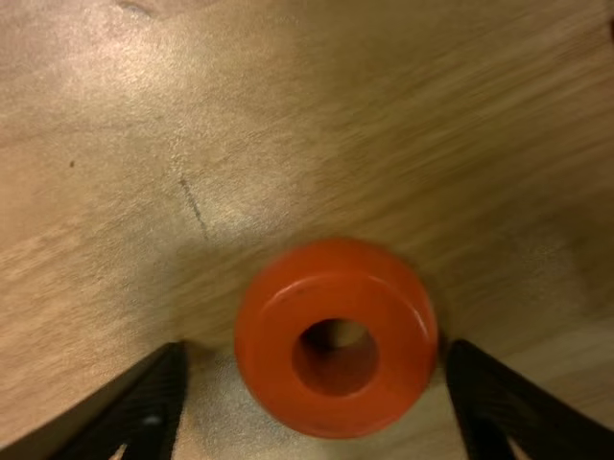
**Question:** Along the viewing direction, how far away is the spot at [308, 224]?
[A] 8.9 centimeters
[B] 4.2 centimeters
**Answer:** A

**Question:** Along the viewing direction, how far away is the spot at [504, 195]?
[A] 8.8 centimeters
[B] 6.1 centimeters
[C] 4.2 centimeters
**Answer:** A

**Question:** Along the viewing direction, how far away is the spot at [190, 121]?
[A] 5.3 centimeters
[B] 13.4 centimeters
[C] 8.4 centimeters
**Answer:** C

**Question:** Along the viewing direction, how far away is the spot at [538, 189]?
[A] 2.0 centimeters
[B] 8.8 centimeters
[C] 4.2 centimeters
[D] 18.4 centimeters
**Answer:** B

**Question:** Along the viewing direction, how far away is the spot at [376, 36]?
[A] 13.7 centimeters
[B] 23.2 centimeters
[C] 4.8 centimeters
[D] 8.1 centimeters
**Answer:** D

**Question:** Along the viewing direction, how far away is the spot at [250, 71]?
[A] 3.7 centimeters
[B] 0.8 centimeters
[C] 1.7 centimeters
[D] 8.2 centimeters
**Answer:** D

